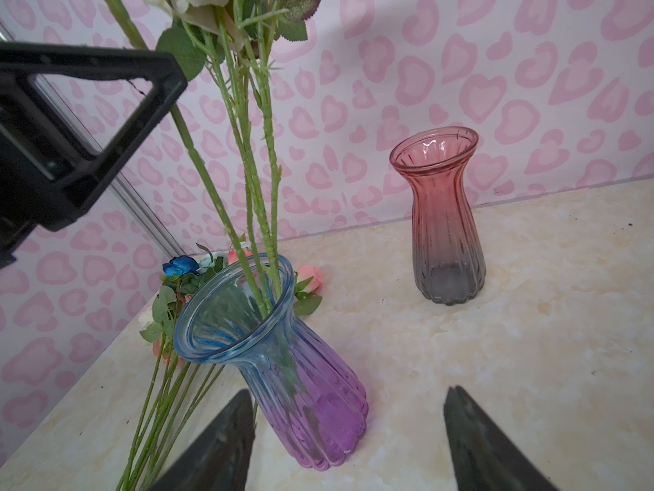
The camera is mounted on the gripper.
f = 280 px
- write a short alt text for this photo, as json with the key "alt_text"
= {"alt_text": "two colored glass vases on a pale tabletop with artificial-looking flowers, in front of a pink heart-patterned backdrop"}
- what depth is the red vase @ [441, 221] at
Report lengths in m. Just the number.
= 0.341
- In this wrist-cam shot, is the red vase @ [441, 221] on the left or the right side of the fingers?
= right
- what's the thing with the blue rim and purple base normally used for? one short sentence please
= it's normally used for holding and displaying flowers.
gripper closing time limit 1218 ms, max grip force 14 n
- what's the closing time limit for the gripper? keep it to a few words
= 1218 ms
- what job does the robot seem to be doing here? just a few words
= arranging flowers in a vase
